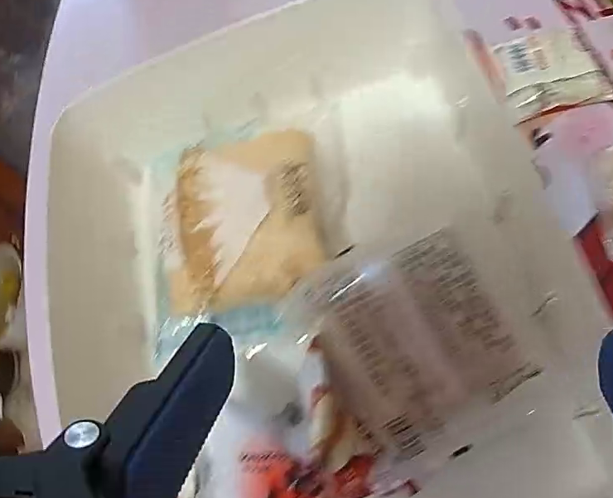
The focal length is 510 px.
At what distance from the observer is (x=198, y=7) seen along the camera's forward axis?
41.5 cm

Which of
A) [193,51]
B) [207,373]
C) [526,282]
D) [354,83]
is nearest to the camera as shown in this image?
[207,373]

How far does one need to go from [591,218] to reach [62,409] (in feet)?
0.975

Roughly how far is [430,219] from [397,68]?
104mm

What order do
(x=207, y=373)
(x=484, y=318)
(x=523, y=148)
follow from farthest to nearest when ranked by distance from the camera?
(x=484, y=318)
(x=523, y=148)
(x=207, y=373)

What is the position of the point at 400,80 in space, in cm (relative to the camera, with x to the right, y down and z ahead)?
(5.9, -10.9, 31.5)

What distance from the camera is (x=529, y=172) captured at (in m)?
0.191

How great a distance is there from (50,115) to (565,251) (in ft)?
1.437

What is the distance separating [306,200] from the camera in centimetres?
27.1

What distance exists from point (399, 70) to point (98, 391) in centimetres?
26.4

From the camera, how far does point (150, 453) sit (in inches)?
3.18

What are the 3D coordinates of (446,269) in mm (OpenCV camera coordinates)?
(62, 10, 222)

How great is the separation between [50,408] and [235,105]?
0.246 meters

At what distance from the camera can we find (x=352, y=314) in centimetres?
22.4

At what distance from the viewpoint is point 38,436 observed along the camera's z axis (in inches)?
45.26

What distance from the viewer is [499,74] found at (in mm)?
293

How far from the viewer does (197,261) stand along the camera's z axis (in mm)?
274

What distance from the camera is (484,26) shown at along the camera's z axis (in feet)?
1.058

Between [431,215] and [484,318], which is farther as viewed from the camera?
[431,215]

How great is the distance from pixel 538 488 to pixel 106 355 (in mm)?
237

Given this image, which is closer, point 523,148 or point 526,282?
point 523,148

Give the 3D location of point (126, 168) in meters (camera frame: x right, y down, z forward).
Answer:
(-0.127, -0.052, 0.338)

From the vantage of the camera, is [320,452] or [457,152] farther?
[457,152]
